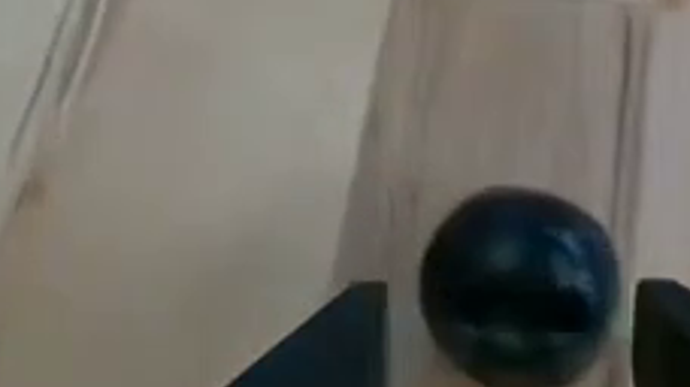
the dark round berry grip opening (centimetres):
2.4
